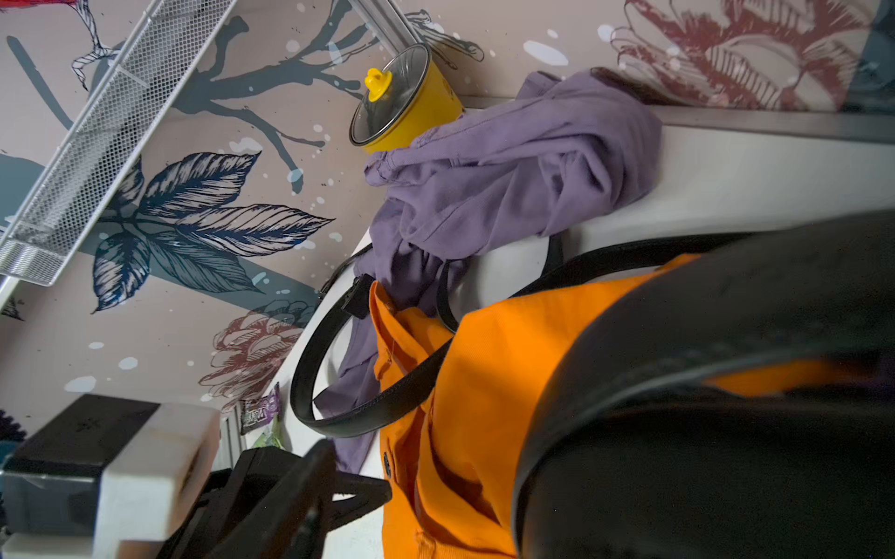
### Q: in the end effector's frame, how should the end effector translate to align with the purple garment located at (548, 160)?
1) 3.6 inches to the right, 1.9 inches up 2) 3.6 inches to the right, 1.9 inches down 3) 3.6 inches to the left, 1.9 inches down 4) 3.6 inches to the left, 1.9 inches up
1)

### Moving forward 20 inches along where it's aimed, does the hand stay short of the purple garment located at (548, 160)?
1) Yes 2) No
2)

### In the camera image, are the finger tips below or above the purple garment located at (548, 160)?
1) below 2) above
1)

